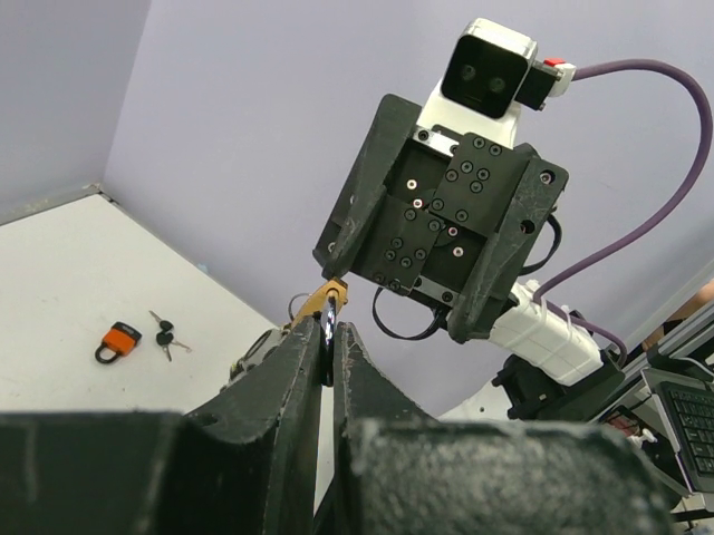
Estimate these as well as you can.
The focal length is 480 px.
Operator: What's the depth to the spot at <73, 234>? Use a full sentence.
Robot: The spot at <73, 234> lies at roughly 869 mm from the camera.
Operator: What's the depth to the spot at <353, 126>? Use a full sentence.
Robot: The spot at <353, 126> lies at roughly 815 mm from the camera.
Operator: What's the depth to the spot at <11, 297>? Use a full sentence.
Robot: The spot at <11, 297> lies at roughly 716 mm from the camera.
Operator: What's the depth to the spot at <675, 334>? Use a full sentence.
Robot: The spot at <675, 334> lies at roughly 730 mm from the camera.
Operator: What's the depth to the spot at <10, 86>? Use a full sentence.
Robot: The spot at <10, 86> lies at roughly 700 mm from the camera.
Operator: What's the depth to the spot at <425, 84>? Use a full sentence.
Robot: The spot at <425, 84> lies at roughly 755 mm from the camera.
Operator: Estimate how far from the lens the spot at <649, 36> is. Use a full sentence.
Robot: Relative to the camera, the spot at <649, 36> sits at a depth of 669 mm.
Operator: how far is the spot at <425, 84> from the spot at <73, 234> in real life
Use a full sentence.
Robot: The spot at <73, 234> and the spot at <425, 84> are 676 mm apart.
